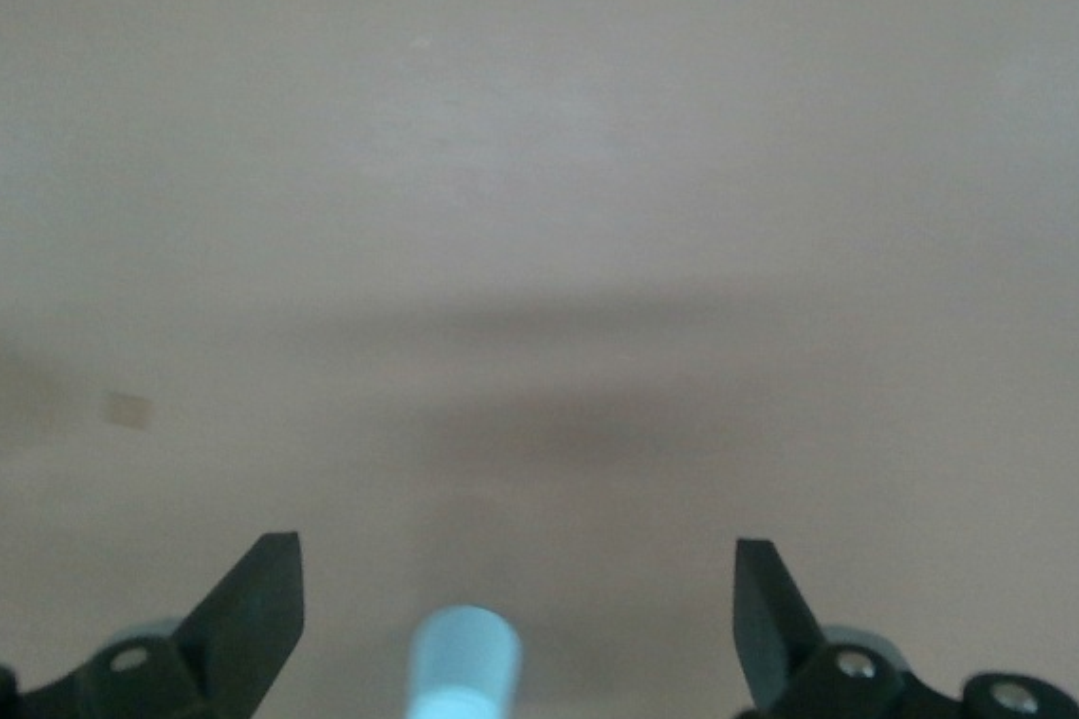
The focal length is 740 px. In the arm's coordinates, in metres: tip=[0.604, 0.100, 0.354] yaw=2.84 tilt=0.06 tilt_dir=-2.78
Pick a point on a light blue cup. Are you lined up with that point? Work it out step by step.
Light blue cup: at (465, 661)
Where the gripper would land: (528, 331)
Gap right in the picture ≈ -0.047 m
Gap up in the picture ≈ -0.217 m
Picture right, in the arm's axes = (cos(yaw), sin(yaw)) = (cos(2.84), sin(2.84)) = (-0.955, 0.297)
Picture up, in the arm's axes = (-sin(yaw), cos(yaw)) = (-0.297, -0.955)
Move = gap right * picture right + gap up * picture up = -0.047 * (-0.955, 0.297) + (-0.217) * (-0.297, -0.955) = (0.109, 0.193) m
New position = tip + move = (0.604, 0.100) + (0.109, 0.193) = (0.713, 0.293) m
Length of the move = sqrt(0.109^2 + 0.193^2) = 0.222 m
Lined up (within 0.02 m)? 0.222 >= 0.02, so no
